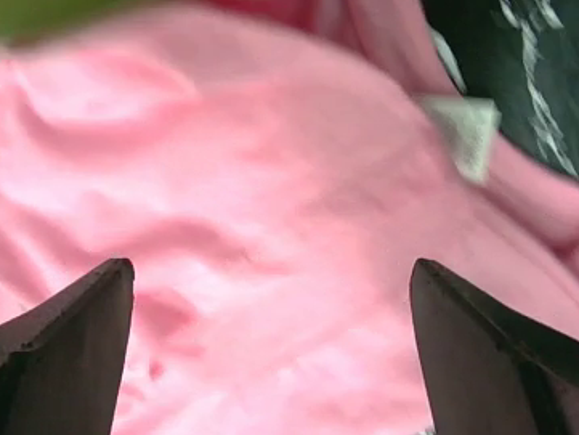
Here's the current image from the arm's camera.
If the gripper is at the image centre, which way, right or left, must it move in the image to get away from the white care label at (465, 119)?
Left.
If the image gets a direction arrow showing which way the white care label at (465, 119) must move to reach the gripper, does it point left or right?
Left.
